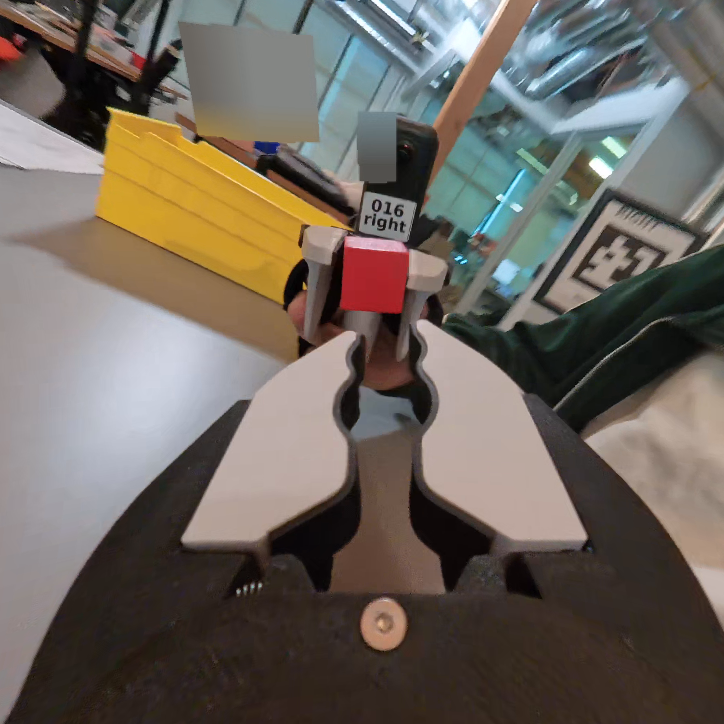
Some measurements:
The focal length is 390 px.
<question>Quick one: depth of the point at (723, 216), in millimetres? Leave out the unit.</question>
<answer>2367</answer>
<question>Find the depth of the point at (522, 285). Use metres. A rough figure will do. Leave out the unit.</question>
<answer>4.32</answer>
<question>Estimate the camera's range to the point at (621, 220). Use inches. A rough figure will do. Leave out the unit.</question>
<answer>34</answer>
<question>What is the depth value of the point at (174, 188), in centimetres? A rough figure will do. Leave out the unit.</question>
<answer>40</answer>
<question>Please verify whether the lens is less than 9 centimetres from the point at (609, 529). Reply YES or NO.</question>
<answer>YES.</answer>
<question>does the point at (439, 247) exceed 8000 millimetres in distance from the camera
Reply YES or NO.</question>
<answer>NO.</answer>
